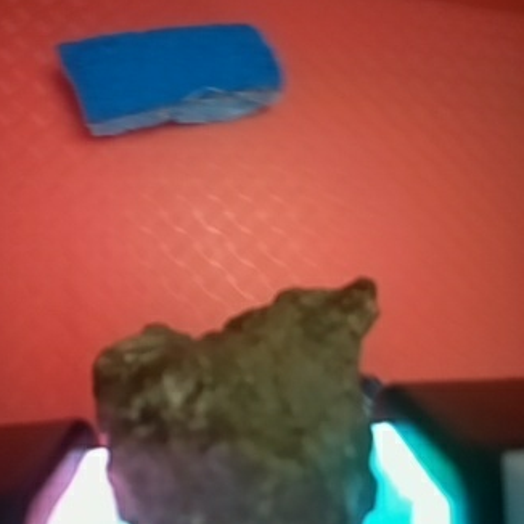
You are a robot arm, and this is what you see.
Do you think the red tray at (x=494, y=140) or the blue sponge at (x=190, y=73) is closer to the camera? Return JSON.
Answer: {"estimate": "blue sponge"}
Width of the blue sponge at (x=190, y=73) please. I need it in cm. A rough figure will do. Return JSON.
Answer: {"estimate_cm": 3}
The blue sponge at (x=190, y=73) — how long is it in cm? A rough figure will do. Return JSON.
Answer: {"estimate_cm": 7}
